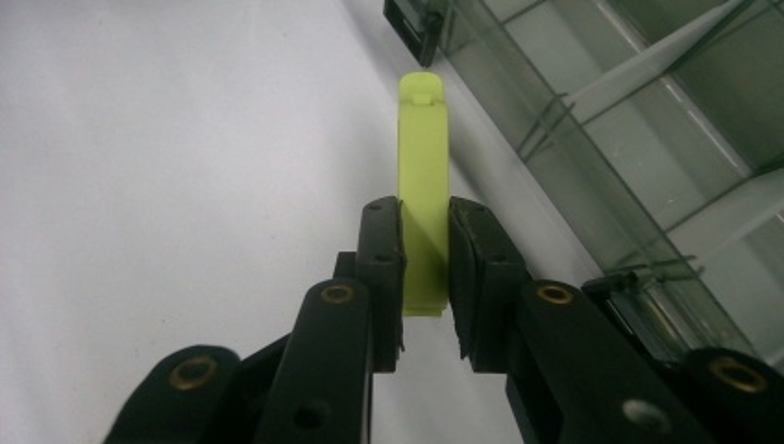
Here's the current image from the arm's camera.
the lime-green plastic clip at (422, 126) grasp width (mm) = 13
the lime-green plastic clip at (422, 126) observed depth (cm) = 10.8
